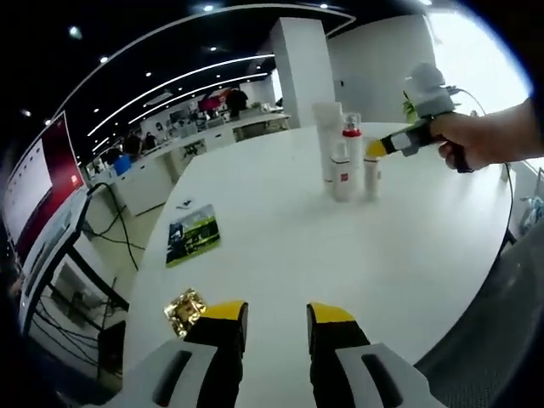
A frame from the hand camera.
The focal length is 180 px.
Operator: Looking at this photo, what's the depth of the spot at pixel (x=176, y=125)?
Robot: 4.158 m.
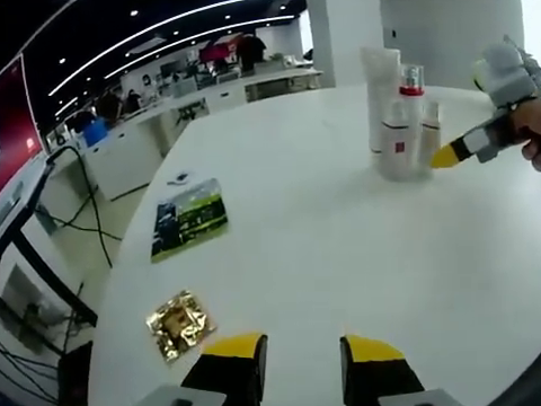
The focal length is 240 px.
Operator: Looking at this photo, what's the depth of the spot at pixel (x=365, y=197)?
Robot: 0.293 m.
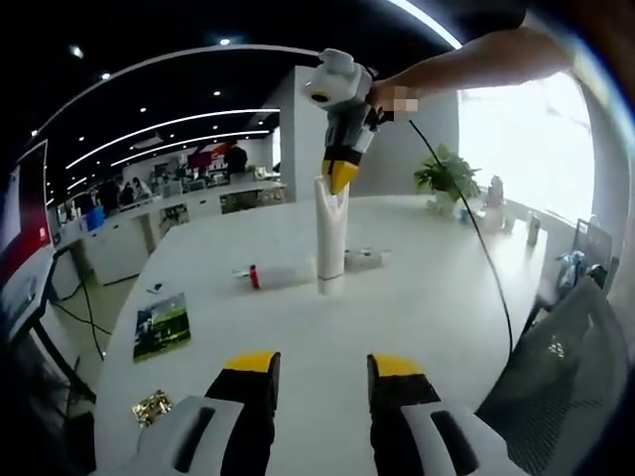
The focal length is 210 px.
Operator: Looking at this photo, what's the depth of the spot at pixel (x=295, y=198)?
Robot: 2.806 m.
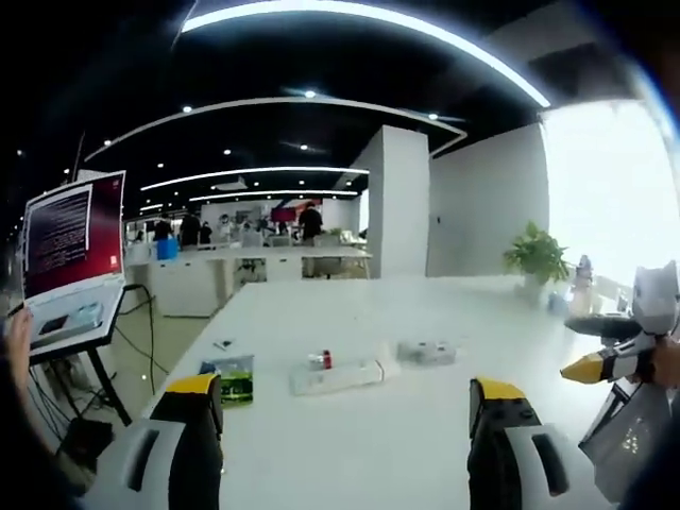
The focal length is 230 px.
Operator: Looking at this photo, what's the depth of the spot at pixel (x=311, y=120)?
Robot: 2.816 m.
